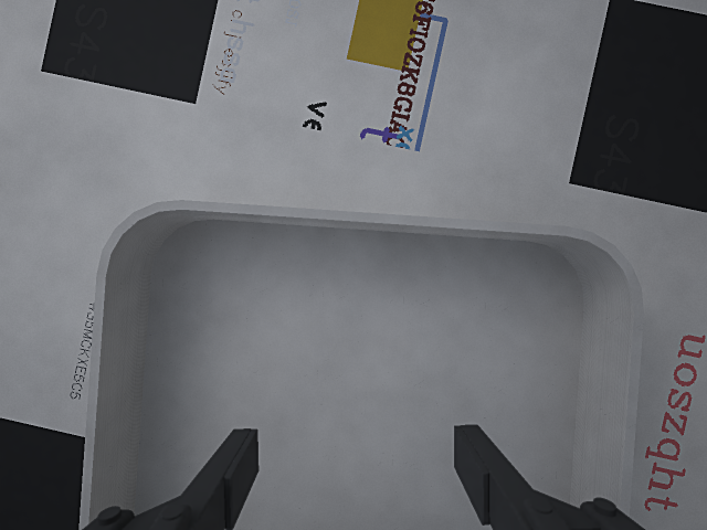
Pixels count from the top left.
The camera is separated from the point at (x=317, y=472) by 22.2 cm.
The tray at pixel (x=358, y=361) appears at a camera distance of 22.1 cm.
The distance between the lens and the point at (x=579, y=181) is 22.2 cm.
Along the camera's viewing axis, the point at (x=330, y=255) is 22.2 cm out.
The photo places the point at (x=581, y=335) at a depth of 21.9 cm.
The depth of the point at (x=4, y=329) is 22.9 cm.
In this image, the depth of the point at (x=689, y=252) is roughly 22.1 cm.
